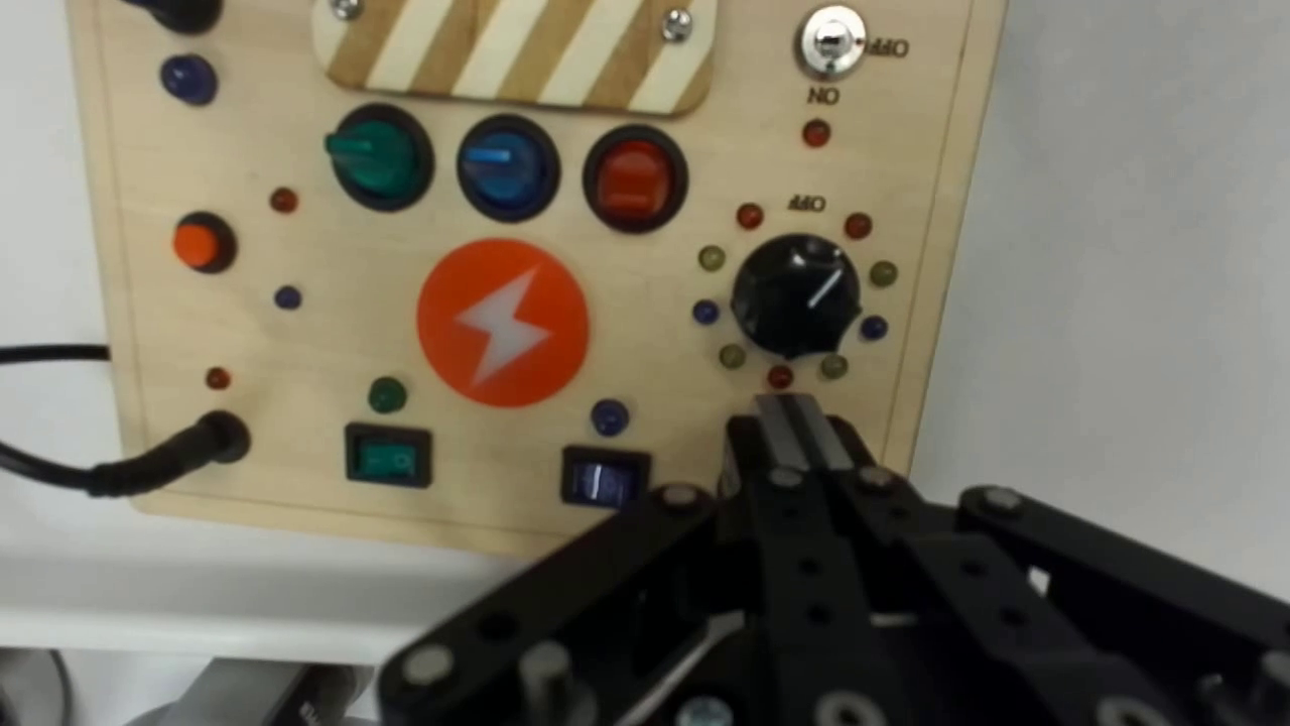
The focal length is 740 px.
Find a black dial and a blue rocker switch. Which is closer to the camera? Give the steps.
Black dial: at (796, 294), depth: about 15.3 cm
Blue rocker switch: at (605, 481), depth: about 17.7 cm
Depths: 15.3 < 17.7
Closer: black dial
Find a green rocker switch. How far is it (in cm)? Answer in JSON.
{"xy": [388, 455], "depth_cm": 18.0}
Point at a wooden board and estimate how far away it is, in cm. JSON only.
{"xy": [655, 301], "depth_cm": 16.4}
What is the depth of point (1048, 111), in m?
0.17
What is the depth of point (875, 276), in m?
0.16
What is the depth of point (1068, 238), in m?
0.18
